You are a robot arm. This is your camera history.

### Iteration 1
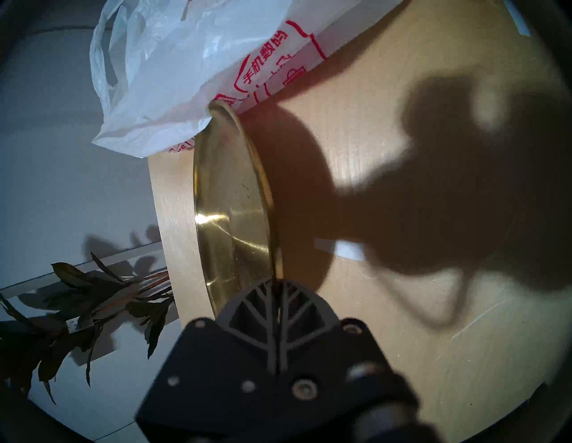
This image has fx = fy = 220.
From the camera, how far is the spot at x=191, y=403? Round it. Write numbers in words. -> four centimetres
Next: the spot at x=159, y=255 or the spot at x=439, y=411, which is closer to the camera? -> the spot at x=439, y=411
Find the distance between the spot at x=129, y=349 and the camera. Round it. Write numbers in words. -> one hundred thirteen centimetres

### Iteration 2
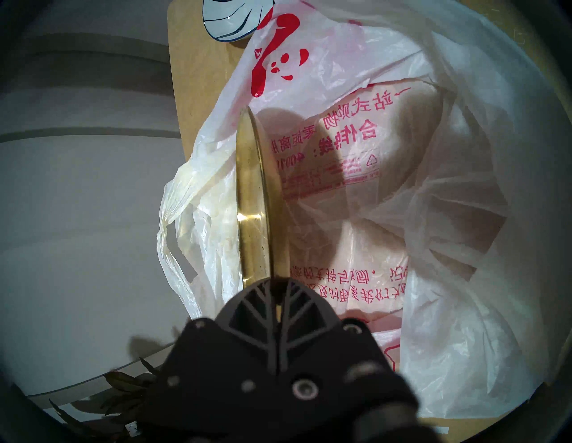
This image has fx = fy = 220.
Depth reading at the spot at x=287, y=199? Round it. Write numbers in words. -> twenty-six centimetres
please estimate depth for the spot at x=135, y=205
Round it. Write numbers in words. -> one hundred twenty-three centimetres

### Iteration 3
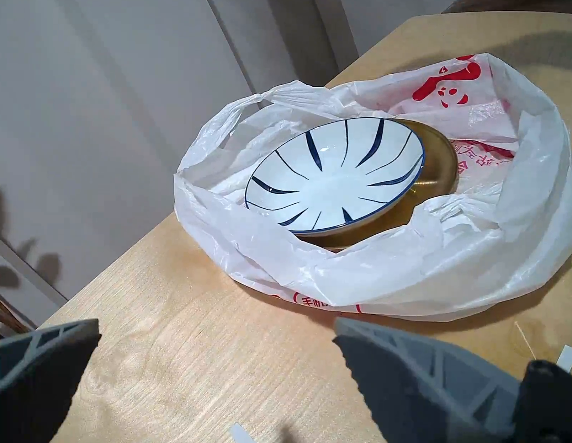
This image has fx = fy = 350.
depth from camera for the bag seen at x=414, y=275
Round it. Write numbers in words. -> twenty-one centimetres
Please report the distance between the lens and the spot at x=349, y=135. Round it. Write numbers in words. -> forty-five centimetres
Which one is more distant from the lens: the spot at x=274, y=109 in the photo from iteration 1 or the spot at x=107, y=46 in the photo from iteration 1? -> the spot at x=107, y=46 in the photo from iteration 1
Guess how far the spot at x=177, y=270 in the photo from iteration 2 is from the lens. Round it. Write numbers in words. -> twenty-eight centimetres
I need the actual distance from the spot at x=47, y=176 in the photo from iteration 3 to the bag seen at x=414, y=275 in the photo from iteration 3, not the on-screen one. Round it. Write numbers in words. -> one hundred fifty-four centimetres
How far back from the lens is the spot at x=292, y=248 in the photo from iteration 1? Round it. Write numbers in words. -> twenty-one centimetres
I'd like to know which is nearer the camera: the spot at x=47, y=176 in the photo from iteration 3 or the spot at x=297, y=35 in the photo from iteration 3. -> the spot at x=47, y=176 in the photo from iteration 3
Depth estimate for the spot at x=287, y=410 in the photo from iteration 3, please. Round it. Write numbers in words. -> twenty-six centimetres
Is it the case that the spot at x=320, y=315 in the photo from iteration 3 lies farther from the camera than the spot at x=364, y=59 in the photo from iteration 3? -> nope
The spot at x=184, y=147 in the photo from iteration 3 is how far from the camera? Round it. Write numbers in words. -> one hundred sixty-three centimetres
